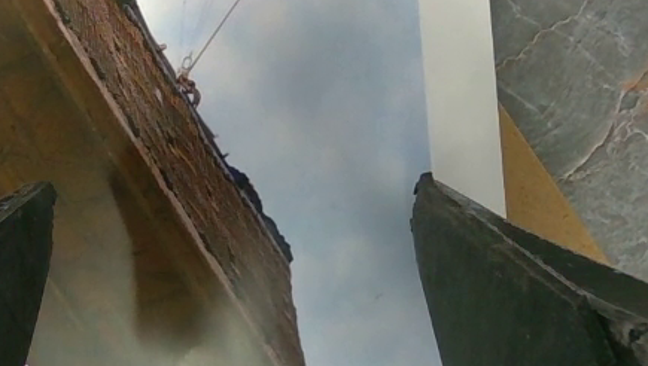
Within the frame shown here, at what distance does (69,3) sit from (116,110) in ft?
0.110

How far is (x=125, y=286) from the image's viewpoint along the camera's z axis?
0.168 m

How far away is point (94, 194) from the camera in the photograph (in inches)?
6.57

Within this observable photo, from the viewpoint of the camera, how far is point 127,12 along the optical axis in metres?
0.165

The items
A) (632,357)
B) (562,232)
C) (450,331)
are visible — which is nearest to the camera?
(632,357)

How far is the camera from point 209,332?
166 millimetres

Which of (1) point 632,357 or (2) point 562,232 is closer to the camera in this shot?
(1) point 632,357

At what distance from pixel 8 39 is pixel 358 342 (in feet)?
0.405

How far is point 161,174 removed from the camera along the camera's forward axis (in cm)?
16.4

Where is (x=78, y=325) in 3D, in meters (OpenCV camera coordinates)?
(-0.066, 0.038, 0.170)

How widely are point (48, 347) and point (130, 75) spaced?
0.078 m

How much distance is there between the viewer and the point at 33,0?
0.538ft

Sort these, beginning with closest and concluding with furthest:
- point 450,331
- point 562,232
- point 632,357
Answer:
point 632,357, point 450,331, point 562,232

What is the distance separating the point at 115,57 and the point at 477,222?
0.103 m

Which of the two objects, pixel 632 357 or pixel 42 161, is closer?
pixel 632 357

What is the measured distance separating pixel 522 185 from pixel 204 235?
0.254 ft

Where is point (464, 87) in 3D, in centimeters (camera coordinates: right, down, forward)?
(3.3, -2.3, 15.7)

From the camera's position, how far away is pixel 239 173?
165mm

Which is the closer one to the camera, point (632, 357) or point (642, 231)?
point (632, 357)

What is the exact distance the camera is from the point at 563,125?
0.519 feet

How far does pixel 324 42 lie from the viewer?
0.524 ft

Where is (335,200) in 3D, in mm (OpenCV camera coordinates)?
(2, 4, 163)
